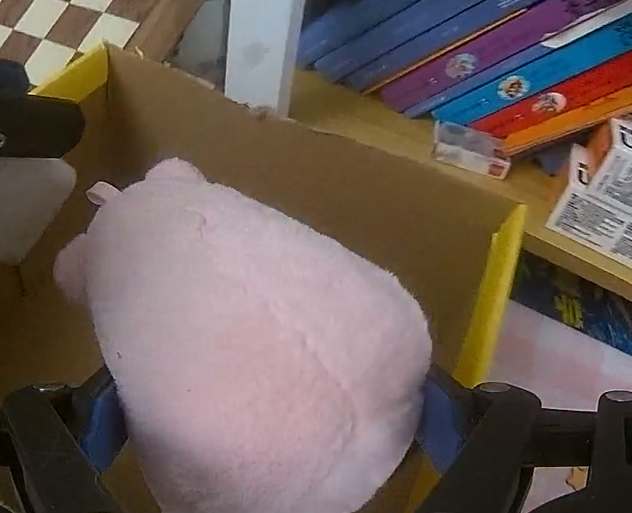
A string stretched from the surface at <456, 493> to the surface at <513, 43> would measure 13.7 inches.
The depth of the surface at <461, 311> is 11.8 inches.
Comparing the surface at <613, 251> with the surface at <85, 371>, the object at greater depth is the surface at <613, 251>.
The surface at <456, 493> sits 2.6 inches from the camera.
The estimated distance from the surface at <352, 159> to the surface at <461, 311> is 3.9 inches.
